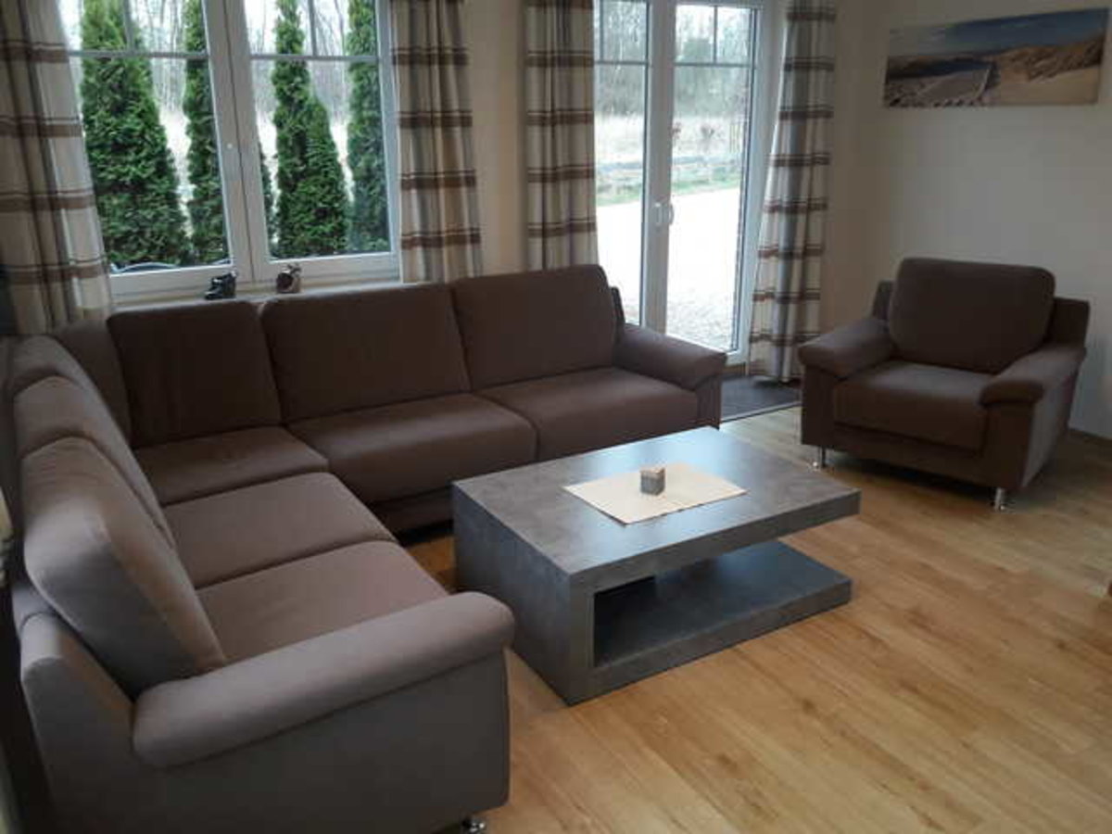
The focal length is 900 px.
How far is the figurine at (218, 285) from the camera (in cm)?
380.9
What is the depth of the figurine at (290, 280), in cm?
391.5
